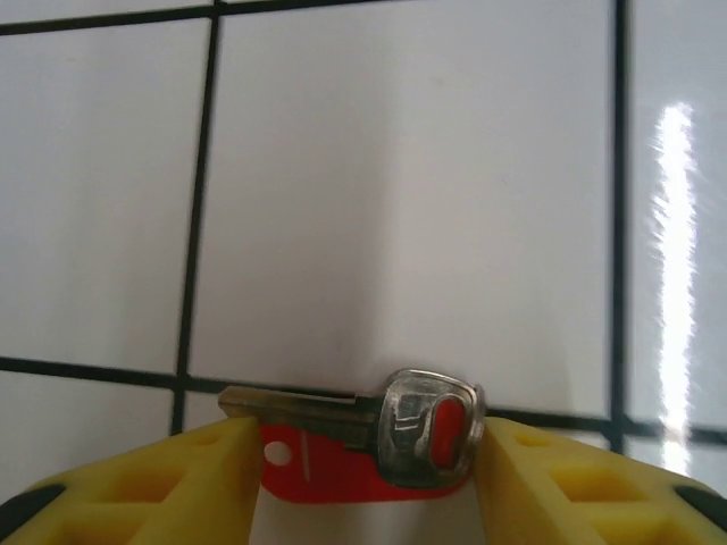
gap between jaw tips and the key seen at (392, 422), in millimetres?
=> Approx. 6 mm.
